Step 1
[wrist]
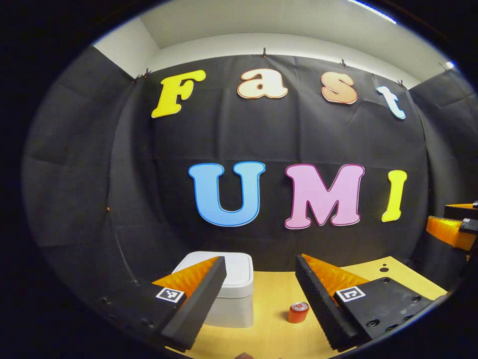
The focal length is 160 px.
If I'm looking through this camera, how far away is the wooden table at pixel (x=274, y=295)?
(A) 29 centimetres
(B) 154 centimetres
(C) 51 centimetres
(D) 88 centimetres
(C) 51 centimetres
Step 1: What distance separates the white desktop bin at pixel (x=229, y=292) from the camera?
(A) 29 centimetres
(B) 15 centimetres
(A) 29 centimetres
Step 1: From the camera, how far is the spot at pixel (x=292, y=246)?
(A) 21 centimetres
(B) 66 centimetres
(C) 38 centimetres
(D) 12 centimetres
(B) 66 centimetres
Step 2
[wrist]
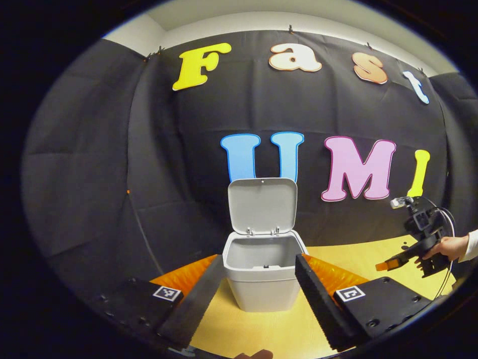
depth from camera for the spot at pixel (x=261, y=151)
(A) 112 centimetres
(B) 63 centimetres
(B) 63 centimetres
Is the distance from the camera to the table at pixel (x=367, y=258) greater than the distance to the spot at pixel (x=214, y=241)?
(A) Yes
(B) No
(B) No
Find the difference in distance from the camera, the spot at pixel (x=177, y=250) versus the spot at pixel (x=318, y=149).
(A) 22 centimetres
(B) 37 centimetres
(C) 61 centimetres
(A) 22 centimetres
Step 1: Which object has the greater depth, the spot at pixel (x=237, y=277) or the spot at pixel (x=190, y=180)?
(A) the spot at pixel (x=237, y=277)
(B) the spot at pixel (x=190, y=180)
(B) the spot at pixel (x=190, y=180)
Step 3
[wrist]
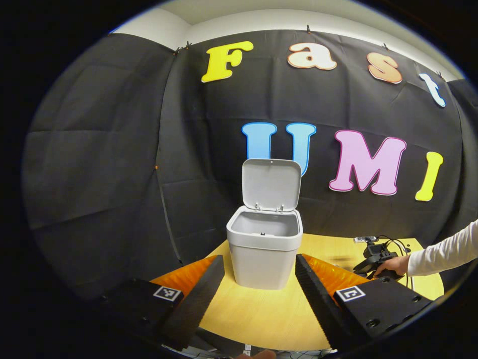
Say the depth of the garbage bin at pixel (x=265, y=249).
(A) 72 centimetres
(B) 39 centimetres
(B) 39 centimetres
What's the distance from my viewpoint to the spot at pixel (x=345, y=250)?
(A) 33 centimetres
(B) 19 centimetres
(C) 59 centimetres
(C) 59 centimetres
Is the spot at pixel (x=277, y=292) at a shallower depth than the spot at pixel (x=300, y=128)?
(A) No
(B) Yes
(B) Yes
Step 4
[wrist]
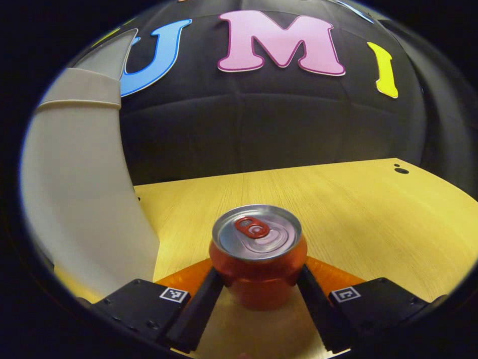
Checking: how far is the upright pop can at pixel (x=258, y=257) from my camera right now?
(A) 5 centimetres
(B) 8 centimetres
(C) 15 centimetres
(B) 8 centimetres
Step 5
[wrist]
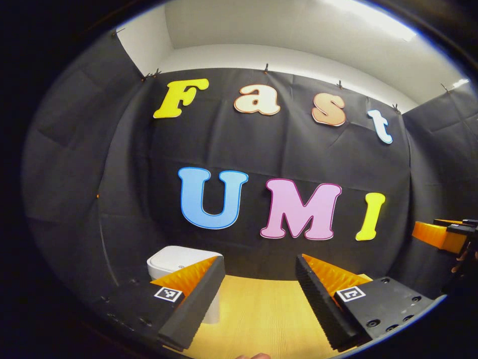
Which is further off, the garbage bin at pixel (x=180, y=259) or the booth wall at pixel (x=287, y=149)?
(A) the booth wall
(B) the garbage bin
(A) the booth wall
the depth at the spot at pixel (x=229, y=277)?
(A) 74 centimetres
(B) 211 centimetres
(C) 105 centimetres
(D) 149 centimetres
(A) 74 centimetres
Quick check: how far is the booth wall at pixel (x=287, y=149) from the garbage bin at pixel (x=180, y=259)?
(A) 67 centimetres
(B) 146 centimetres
(A) 67 centimetres
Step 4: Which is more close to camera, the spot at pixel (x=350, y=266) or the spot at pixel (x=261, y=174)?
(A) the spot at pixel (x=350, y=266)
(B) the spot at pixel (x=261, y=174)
(A) the spot at pixel (x=350, y=266)
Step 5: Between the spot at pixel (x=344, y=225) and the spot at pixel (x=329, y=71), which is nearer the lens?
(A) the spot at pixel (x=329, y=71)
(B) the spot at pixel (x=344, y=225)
(B) the spot at pixel (x=344, y=225)
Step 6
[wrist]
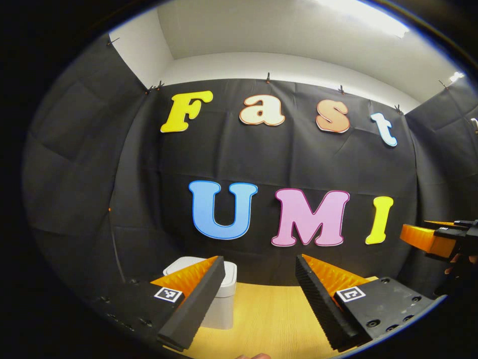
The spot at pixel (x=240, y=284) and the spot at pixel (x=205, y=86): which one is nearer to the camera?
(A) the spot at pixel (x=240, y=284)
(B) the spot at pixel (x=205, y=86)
(A) the spot at pixel (x=240, y=284)
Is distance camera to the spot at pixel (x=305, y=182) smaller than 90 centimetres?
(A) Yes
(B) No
(A) Yes
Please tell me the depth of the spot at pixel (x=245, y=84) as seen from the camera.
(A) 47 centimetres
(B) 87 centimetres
(B) 87 centimetres
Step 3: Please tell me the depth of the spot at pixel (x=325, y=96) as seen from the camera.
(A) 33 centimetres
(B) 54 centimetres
(B) 54 centimetres
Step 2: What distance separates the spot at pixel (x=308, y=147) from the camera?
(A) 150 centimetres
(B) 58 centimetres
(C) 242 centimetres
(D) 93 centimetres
(B) 58 centimetres
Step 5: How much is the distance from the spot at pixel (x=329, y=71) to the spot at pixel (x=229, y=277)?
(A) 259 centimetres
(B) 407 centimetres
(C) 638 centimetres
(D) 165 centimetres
(D) 165 centimetres
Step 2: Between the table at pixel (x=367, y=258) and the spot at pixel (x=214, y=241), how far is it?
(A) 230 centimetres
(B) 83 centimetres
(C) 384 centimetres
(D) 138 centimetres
(B) 83 centimetres
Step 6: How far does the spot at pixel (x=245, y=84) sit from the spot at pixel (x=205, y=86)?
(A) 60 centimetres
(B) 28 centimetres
(B) 28 centimetres
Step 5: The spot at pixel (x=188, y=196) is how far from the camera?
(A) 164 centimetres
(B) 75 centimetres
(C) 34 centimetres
(B) 75 centimetres
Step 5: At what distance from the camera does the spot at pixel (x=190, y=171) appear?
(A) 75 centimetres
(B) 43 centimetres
(A) 75 centimetres
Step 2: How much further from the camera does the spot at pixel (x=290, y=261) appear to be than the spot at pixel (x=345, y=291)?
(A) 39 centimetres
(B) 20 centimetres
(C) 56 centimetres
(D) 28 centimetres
(A) 39 centimetres
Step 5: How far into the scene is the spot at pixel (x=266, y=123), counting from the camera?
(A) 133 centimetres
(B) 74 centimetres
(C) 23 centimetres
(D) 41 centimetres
(B) 74 centimetres
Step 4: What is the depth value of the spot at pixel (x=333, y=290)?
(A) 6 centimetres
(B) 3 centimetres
(A) 6 centimetres
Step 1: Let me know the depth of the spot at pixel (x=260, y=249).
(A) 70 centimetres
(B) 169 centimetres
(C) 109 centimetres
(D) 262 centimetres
(A) 70 centimetres
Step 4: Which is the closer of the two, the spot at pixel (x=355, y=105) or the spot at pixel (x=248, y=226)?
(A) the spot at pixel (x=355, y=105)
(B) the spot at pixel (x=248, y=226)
(B) the spot at pixel (x=248, y=226)
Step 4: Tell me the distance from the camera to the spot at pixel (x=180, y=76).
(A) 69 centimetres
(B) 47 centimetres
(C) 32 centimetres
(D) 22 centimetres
(C) 32 centimetres
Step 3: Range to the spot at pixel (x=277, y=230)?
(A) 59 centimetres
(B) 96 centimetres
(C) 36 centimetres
(A) 59 centimetres
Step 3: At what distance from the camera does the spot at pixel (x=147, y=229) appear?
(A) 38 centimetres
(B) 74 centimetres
(B) 74 centimetres
